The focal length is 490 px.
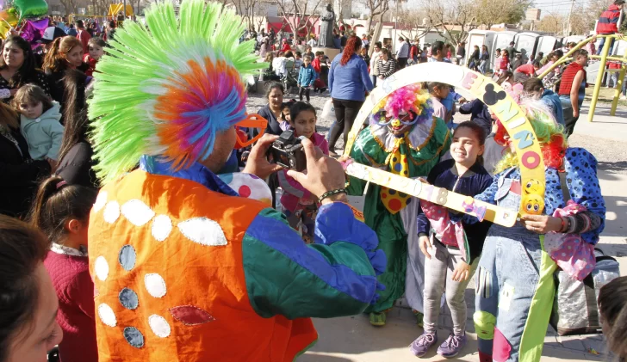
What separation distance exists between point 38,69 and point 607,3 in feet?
150

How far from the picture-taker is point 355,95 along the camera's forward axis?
7.17m

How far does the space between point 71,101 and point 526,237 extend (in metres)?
2.50

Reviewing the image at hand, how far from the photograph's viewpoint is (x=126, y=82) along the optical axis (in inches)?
50.4

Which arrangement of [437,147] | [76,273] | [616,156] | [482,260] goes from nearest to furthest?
[76,273]
[482,260]
[437,147]
[616,156]

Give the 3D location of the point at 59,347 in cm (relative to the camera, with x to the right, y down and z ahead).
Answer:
(-102, 67, 197)

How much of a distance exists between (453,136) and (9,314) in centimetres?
248

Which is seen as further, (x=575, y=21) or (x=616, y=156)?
(x=575, y=21)

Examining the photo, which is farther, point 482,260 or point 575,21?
point 575,21

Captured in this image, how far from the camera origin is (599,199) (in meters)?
2.19

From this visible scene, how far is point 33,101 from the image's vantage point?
3607mm

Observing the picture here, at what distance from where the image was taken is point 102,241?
134 centimetres

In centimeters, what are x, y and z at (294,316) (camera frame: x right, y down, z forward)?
(-5, 35, 125)

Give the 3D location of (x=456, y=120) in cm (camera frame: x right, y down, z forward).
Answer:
(313, -131, 1065)

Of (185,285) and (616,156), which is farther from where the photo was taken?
(616,156)

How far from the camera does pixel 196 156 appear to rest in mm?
1309

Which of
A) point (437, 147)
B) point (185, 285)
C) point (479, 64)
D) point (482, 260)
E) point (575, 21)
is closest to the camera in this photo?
point (185, 285)

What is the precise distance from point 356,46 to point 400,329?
16.8 ft

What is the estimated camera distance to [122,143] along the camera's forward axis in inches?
51.3

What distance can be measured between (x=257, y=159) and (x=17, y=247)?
92cm

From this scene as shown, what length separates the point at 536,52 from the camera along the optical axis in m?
25.0

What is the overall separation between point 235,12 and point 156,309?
2.99 ft

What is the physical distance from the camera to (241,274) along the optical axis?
3.85ft
